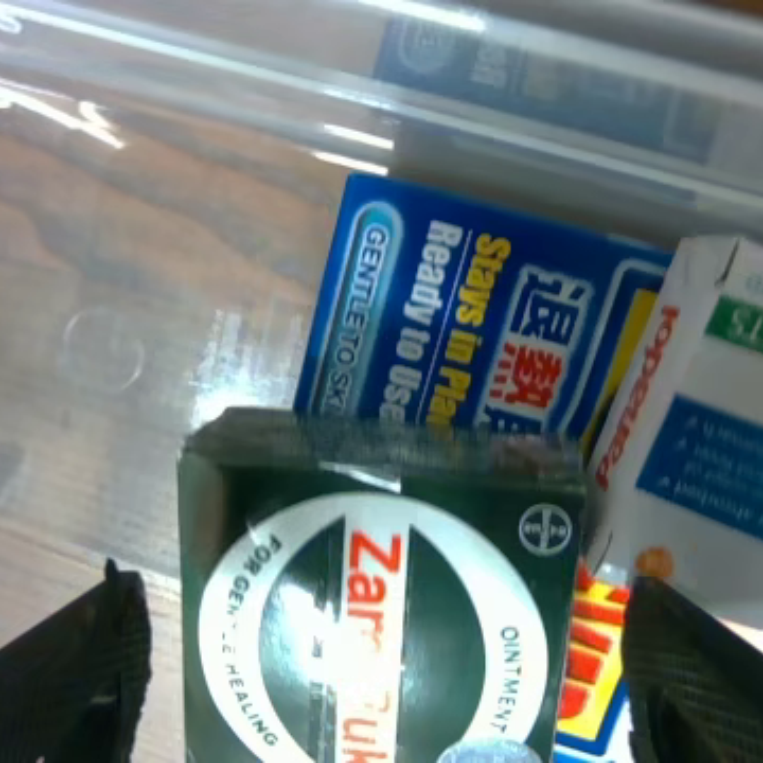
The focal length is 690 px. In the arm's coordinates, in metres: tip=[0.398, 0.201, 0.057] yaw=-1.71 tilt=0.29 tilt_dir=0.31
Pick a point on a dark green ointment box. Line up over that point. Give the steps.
Dark green ointment box: at (382, 605)
Going straight down, the gripper lands at: (391, 604)
Offset right in the image ≈ -0.001 m
Offset up in the image ≈ 0.000 m
Image right, in the arm's axes = (cos(yaw), sin(yaw)) = (cos(-1.71), sin(-1.71)) = (-0.139, -0.990)
Image up, in the arm's axes = (-sin(yaw), cos(yaw)) = (0.990, -0.139)
Move = offset right × image right + offset up × image up = -0.001 × (-0.139, -0.990) + 0.000 × (0.990, -0.139) = (0.000, 0.001) m
Goal = tip + move = (0.398, 0.201) + (0.000, 0.001) = (0.398, 0.202) m
Length of the move = √(0.000² + 0.001²) = 0.001 m
Lined up before the move (within 0.02 m)? 0.001 < 0.02, so yes
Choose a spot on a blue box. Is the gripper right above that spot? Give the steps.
Blue box: at (454, 318)
Going straight down, the gripper lands at: (391, 604)
Offset right in the image ≈ 0.007 m
Offset up in the image ≈ 0.040 m
Image right, in the arm's axes = (cos(yaw), sin(yaw)) = (cos(-1.71), sin(-1.71)) = (-0.139, -0.990)
Image up, in the arm's axes = (-sin(yaw), cos(yaw)) = (0.990, -0.139)
Move = offset right × image right + offset up × image up = 0.007 × (-0.139, -0.990) + 0.040 × (0.990, -0.139) = (0.039, -0.012) m
Goal = tip + move = (0.398, 0.201) + (0.039, -0.012) = (0.437, 0.189) m
Length of the move = √(0.039² + (-0.012)²) = 0.041 m
Lined up (within 0.02 m)? 0.041 ≥ 0.02, so no
